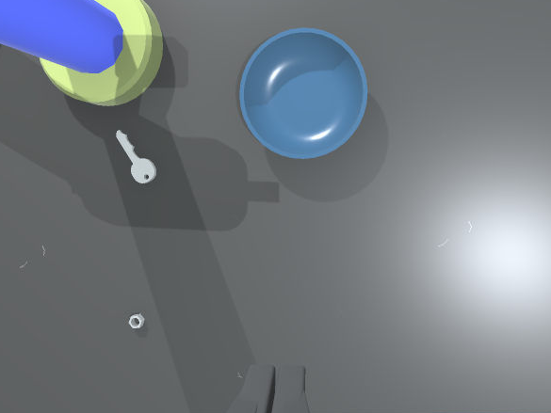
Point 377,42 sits 29.7 centimeters from the camera.
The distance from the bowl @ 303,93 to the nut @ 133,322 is 22.2 centimeters.
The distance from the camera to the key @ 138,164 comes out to 33.7 centimeters.
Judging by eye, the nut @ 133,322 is 34.8 centimeters from the camera.
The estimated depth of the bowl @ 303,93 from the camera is 30.7 centimeters.
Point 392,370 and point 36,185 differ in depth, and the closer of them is point 392,370.
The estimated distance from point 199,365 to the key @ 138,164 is 16.4 centimeters.
